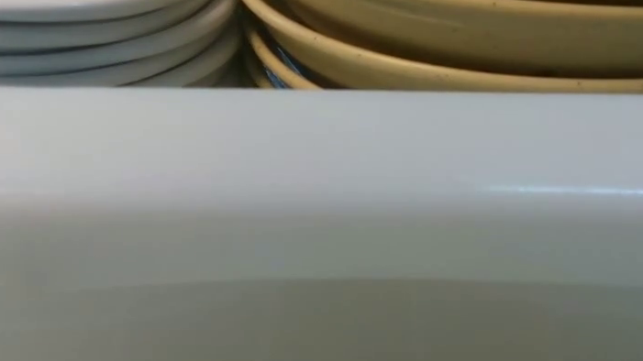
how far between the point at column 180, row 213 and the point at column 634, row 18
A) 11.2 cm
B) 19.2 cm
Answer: A
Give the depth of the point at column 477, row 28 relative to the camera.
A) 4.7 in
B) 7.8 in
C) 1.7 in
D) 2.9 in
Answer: B
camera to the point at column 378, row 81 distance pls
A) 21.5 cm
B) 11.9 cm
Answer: A
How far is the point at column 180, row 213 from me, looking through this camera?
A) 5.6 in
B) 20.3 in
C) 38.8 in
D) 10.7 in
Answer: A
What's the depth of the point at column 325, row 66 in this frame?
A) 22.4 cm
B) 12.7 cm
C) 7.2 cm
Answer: A
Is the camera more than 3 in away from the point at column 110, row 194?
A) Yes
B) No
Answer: A
